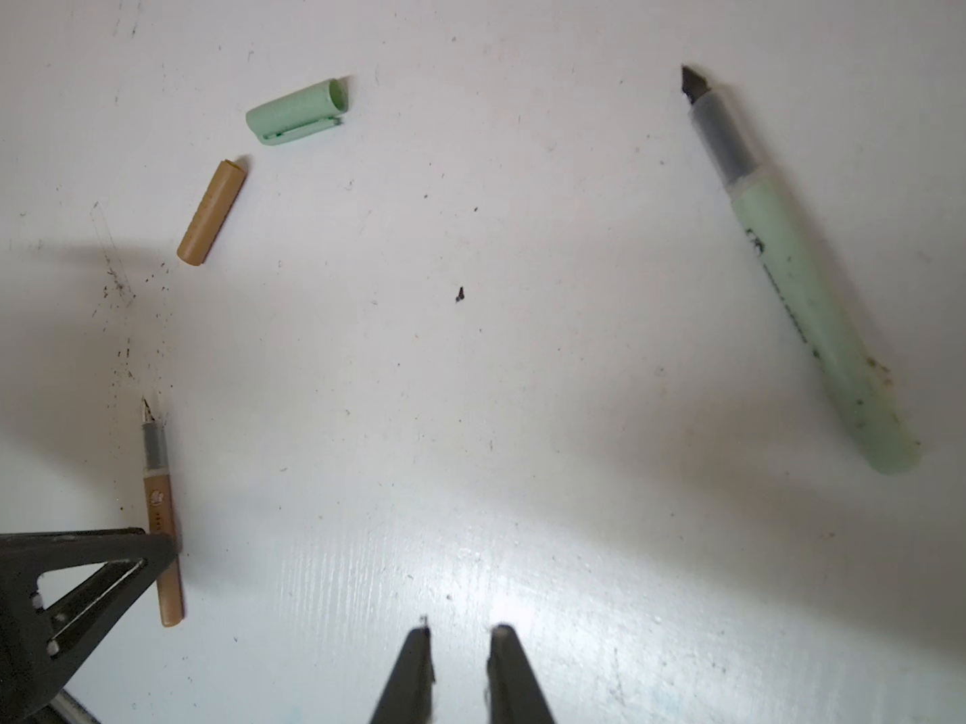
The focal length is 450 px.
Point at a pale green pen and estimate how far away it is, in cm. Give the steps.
Pixel: (856, 378)
Edges: (699, 73), (903, 471)
Size in pixels = sqrt((903 - 699)^2 + (471 - 73)^2) = 447 px
True size: about 12.0 cm
Distance = focal length * true size / size in pixels = 450 * 12.0 / 447 = 12.1 cm
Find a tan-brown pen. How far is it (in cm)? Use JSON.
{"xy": [153, 432], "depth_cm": 27.5}
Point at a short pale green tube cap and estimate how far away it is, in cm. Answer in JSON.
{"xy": [301, 113], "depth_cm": 21.2}
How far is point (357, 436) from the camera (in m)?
0.20
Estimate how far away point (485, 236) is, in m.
0.18
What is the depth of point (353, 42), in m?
0.21
